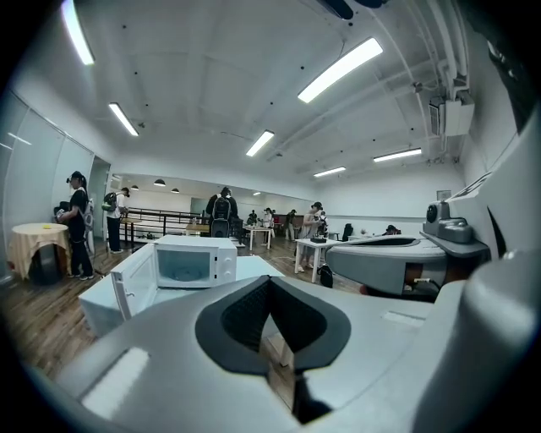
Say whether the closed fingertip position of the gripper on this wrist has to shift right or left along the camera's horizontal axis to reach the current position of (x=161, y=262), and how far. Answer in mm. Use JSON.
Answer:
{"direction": "left", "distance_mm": 605}

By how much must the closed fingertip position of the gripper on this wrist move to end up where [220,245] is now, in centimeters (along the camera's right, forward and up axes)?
(-28.2, 55.2, -12.1)

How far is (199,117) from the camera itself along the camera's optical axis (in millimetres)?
2642

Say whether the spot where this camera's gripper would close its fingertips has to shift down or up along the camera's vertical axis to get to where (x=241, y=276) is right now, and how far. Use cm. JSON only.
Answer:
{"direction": "down", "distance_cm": 39.1}

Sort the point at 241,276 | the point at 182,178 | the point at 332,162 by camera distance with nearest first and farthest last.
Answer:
the point at 241,276 → the point at 182,178 → the point at 332,162

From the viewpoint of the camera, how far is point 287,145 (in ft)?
11.916

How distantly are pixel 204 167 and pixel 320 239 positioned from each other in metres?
3.938

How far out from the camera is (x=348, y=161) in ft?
12.850

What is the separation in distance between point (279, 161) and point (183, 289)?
5003mm

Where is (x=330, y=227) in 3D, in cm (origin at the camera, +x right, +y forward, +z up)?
(273.1, 541.5, -63.4)

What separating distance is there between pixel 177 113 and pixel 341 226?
22.254 feet

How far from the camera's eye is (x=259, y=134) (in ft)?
11.081

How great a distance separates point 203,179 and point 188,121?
5.926 feet

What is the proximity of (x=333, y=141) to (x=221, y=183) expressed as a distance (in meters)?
3.694

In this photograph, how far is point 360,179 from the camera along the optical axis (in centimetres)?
434.4

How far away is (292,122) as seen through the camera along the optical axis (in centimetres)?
276.8

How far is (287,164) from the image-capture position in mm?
4992

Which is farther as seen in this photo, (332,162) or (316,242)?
(332,162)

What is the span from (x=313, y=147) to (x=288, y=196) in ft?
7.593

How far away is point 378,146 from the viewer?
2742 millimetres

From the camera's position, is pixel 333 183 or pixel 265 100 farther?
pixel 333 183

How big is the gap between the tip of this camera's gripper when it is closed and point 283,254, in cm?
413.3

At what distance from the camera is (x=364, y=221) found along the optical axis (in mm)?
4193

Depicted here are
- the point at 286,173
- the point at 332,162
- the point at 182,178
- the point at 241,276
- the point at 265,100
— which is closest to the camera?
the point at 241,276

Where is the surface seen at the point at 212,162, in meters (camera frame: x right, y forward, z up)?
(-1.907, 3.851, 1.692)

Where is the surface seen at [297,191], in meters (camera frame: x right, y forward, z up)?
(1.202, 5.600, 1.003)

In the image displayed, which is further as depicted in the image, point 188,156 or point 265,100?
point 188,156
